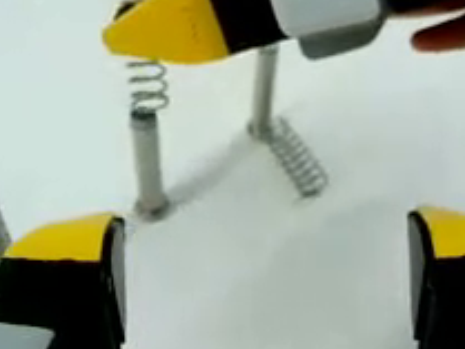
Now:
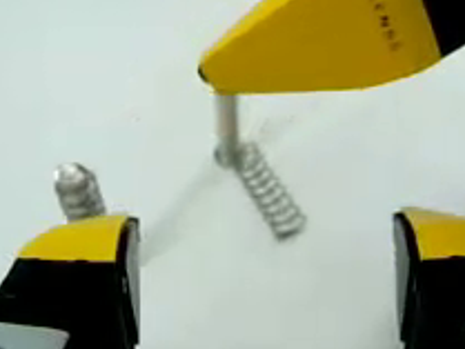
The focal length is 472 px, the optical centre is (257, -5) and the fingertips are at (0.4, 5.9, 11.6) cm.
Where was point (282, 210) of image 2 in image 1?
[307, 173]
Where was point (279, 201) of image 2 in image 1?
[304, 165]
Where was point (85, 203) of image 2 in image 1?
[150, 144]
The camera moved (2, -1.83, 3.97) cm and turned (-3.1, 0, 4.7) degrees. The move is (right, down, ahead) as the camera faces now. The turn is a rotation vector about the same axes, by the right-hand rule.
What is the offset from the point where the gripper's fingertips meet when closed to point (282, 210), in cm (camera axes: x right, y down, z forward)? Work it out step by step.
Match in image 1: (307, 173)
Lens distortion: too large to triangulate
Estimated depth ~ 19.1 cm
Right of the camera ~ 1.1 cm
Down from the camera ~ 9.4 cm
Offset = (right, down, depth) - fingertips = (1.1, 9.4, 19.1) - (0.4, 5.9, 11.6) = (0.7, 3.5, 7.5) cm
Between the fingers? no
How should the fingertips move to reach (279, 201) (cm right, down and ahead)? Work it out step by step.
Match in image 1: (304, 165)
Lens distortion: too large to triangulate
Estimated depth ~ 19.5 cm
Right of the camera ~ 1.0 cm
Down from the camera ~ 9.1 cm
Offset = (right, down, depth) - fingertips = (1.0, 9.1, 19.5) - (0.4, 5.9, 11.6) = (0.6, 3.2, 7.9) cm
Between the fingers? no
